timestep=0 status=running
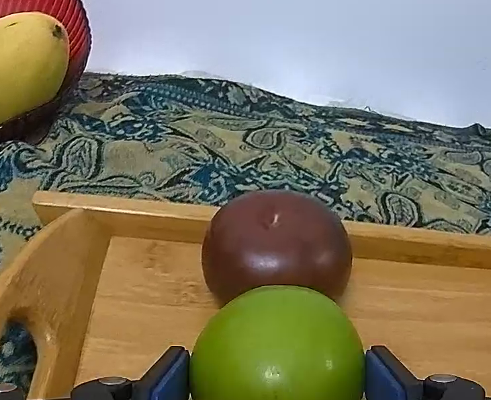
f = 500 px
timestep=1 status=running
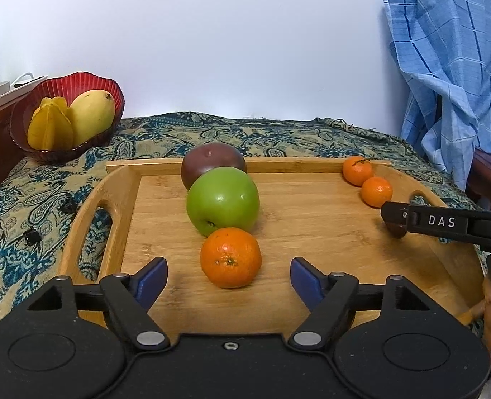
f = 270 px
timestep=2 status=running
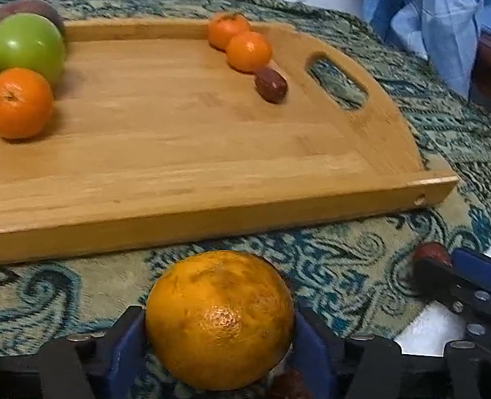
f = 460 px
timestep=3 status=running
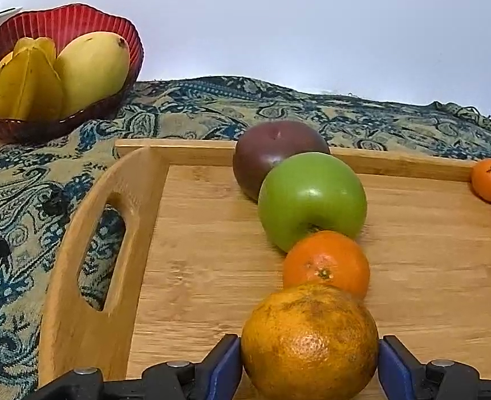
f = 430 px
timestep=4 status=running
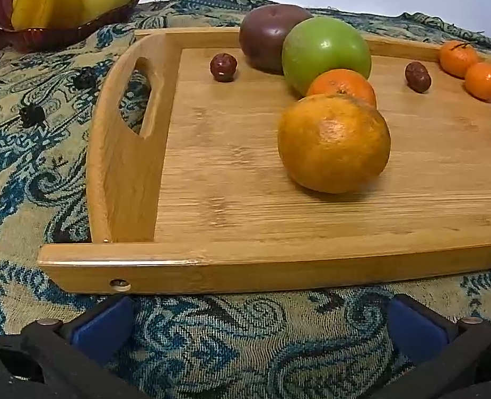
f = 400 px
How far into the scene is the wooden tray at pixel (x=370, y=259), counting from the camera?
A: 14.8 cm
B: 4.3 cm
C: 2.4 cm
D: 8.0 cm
A
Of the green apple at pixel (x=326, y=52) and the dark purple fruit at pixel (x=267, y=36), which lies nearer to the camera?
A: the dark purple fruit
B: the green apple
B
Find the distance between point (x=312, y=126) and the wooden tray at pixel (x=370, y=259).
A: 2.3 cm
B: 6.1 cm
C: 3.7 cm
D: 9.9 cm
B
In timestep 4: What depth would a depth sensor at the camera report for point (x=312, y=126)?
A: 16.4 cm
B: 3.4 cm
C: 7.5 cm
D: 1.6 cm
A
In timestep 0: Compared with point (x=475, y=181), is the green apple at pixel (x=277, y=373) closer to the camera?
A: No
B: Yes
B
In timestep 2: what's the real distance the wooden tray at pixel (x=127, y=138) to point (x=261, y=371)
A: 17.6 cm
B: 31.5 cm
A
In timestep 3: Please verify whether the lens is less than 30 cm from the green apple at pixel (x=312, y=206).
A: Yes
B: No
A
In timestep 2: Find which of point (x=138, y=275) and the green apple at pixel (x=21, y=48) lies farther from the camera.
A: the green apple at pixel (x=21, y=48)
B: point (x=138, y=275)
A
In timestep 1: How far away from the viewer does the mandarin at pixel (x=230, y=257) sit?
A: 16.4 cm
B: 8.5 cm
A
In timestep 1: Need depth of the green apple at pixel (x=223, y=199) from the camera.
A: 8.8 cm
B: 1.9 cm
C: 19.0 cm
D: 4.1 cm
C
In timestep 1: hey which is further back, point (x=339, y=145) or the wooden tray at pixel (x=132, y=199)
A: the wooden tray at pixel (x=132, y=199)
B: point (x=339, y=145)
B
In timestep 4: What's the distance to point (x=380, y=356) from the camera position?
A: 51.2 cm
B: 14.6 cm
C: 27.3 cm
B
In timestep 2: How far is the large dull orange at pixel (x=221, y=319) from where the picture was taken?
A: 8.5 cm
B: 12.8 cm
B
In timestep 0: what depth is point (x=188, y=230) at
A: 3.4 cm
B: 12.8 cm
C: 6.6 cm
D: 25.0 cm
D
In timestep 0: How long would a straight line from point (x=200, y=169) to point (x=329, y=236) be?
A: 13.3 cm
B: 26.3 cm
A
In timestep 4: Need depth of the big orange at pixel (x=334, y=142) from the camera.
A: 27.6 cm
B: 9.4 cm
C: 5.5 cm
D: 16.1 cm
D
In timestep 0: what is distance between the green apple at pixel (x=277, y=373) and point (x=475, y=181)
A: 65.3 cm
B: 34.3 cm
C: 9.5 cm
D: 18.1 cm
B
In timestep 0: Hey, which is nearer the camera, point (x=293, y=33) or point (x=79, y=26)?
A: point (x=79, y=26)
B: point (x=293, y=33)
A
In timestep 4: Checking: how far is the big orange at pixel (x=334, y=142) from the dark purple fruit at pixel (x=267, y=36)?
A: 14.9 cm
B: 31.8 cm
A
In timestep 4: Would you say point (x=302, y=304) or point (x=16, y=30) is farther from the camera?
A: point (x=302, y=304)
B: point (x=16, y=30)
B
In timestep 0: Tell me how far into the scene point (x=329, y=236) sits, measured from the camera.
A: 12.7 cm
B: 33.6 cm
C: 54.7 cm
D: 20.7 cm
D
